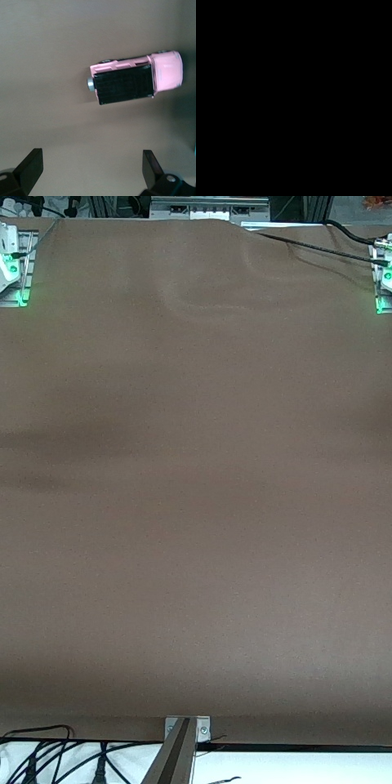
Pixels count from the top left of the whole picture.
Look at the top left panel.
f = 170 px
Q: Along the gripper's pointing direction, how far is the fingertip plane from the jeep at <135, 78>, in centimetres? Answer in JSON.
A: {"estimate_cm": 4.2}
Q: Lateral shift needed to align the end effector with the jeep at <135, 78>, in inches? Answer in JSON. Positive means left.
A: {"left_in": -1.8}
